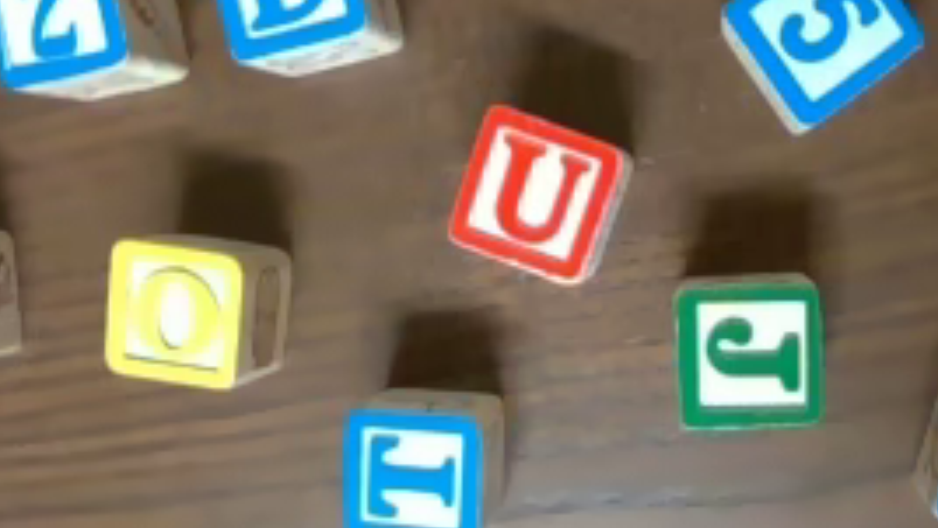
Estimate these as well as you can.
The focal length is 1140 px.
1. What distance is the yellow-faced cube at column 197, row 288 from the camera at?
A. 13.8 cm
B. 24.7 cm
B.
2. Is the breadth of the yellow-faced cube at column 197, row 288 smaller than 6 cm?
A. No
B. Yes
B.
